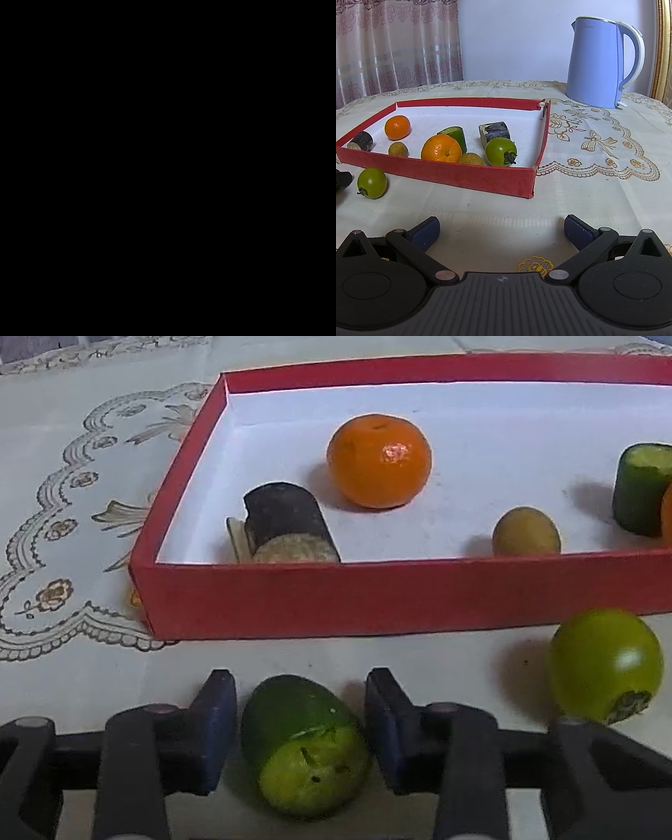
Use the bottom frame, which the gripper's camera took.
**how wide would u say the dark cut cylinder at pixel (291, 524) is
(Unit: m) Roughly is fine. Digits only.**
0.03

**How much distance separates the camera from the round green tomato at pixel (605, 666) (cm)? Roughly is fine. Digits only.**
14

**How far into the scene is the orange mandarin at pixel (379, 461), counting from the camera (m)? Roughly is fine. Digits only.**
0.23

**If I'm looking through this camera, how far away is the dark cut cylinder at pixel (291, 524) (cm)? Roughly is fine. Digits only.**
19

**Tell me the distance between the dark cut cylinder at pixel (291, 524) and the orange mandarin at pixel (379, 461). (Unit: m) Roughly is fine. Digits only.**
0.06

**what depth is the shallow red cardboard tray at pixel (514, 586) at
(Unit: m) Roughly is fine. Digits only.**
0.17

